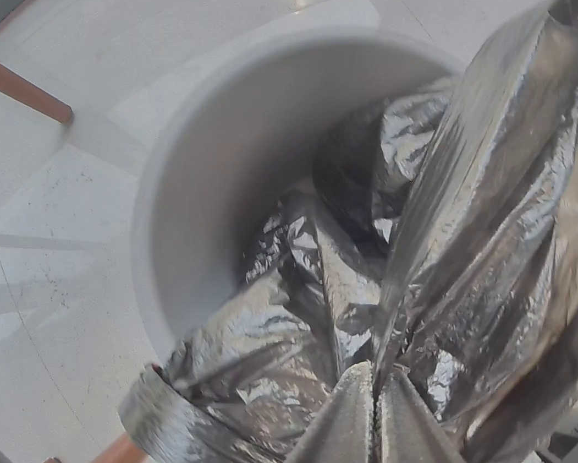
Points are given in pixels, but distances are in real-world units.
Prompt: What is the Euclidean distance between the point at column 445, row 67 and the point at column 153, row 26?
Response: They're about 18.4 in apart.

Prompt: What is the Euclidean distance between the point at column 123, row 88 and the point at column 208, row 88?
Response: They're about 14.1 in apart.

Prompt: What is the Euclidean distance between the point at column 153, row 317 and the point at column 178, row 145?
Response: They're about 3.0 in apart.

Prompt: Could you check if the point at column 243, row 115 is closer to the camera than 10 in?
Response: Yes

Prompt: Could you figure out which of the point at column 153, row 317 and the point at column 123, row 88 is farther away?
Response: It would be the point at column 123, row 88.

